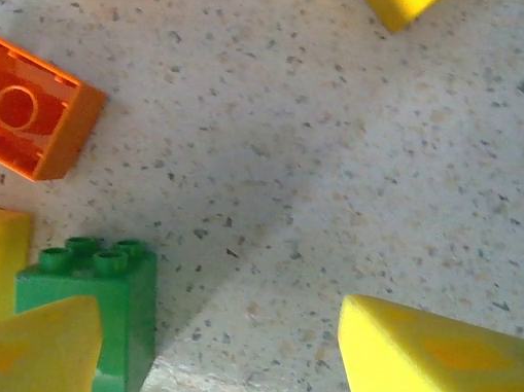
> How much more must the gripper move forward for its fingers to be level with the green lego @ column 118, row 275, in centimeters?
About 1.5 cm.
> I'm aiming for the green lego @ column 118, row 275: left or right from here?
Left.
